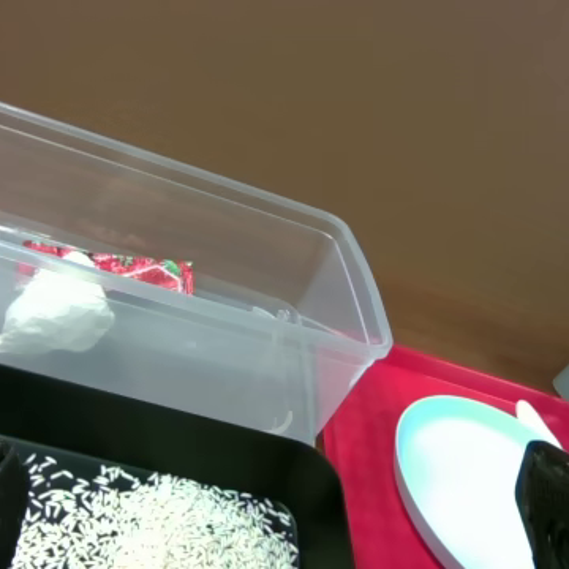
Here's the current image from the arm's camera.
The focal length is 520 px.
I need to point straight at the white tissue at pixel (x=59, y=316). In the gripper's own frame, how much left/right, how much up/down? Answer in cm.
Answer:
10.7 cm left and 5.5 cm down
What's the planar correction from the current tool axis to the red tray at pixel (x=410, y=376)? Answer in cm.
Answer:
12.2 cm right and 20.1 cm down
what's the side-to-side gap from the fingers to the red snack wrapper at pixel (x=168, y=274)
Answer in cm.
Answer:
8.6 cm left
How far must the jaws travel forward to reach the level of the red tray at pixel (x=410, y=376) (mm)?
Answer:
304 mm
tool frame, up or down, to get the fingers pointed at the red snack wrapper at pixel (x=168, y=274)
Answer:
Down
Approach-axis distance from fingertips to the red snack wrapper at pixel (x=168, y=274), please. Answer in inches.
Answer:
12.2 in
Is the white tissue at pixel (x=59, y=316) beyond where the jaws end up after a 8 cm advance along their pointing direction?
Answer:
Yes
